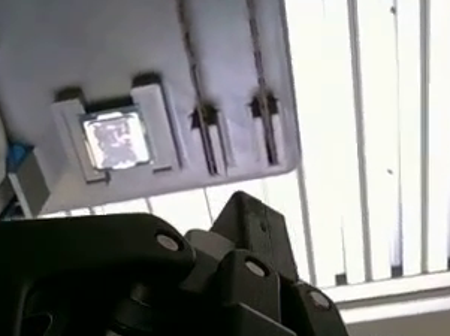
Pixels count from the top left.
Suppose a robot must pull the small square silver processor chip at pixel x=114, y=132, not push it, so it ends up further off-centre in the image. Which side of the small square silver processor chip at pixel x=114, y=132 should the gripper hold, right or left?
Left.
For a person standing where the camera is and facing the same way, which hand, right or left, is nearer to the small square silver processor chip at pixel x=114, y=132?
Left.
